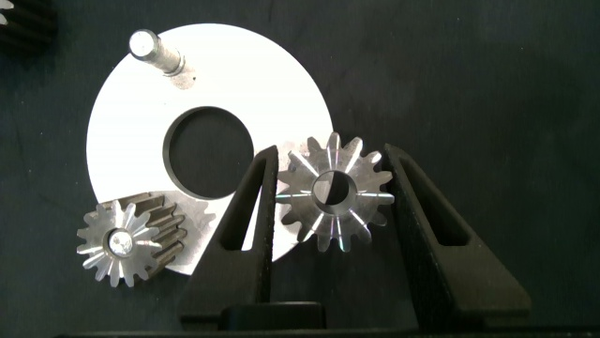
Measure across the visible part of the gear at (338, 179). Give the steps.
Physical size: about 3.7 cm
Endpoints: (317, 242), (351, 142)
Apparent size = sqrt((351 - 317)^2 + (242 - 142)^2) = 106 px
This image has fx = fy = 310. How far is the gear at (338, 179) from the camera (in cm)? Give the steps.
Depth = focal length * physical size / apparent size = 310 * 3.7 / 106 = 10.8 cm
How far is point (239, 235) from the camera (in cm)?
8.6
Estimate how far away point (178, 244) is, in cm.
16.3
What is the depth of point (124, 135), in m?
0.17
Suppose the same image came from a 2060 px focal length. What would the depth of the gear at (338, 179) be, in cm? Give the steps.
Depth = focal length * physical size / apparent size = 2060 * 3.7 / 106 = 71.9 cm
